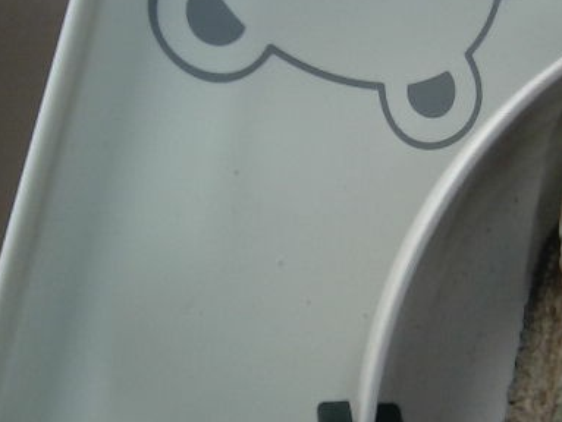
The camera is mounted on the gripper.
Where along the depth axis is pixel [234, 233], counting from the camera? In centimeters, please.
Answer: Around 19 centimeters.
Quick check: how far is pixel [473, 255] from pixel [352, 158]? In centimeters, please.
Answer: 5 centimeters or so.
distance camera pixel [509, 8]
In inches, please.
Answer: Looks like 8 inches.
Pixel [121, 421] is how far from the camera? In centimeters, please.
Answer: The depth is 18 centimeters.
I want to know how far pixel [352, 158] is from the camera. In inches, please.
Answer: Approximately 8 inches.
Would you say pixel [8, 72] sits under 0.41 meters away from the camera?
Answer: yes
